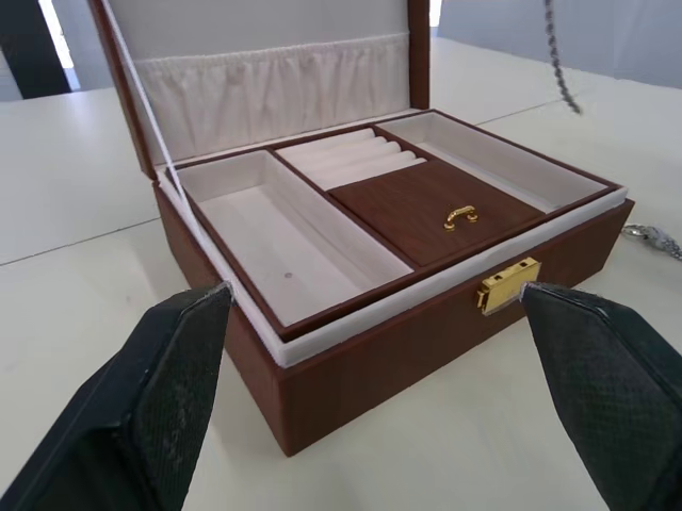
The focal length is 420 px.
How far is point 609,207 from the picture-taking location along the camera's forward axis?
9.25 inches

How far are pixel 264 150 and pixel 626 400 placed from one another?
9.59 inches

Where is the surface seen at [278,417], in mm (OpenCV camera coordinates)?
(-24, 61, 156)

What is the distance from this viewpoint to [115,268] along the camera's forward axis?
270 mm

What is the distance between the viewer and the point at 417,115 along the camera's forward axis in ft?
1.101

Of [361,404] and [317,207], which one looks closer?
[361,404]

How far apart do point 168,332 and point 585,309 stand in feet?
0.243

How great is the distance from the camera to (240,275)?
0.553 feet

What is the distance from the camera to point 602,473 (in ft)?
0.238

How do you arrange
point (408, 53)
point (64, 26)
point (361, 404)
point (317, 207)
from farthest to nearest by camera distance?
point (64, 26), point (408, 53), point (317, 207), point (361, 404)

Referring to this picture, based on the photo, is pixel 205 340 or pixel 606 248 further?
pixel 606 248

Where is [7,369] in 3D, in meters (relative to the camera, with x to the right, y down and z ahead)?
(-0.166, 0.058, 0.206)

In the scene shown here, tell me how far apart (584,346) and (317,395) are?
103mm

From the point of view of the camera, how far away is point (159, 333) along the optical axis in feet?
0.225

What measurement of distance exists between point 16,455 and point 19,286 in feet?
0.400

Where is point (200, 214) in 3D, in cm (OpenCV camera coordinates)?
(-7.0, -1.9, 20.7)

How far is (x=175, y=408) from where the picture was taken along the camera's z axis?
0.220 ft

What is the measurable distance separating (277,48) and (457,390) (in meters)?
0.245

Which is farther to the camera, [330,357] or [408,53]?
[408,53]

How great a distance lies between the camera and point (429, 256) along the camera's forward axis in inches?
7.14

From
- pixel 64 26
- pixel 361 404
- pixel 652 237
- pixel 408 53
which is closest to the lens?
pixel 361 404

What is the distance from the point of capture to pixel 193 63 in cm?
26.1

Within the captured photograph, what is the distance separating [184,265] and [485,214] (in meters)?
0.169
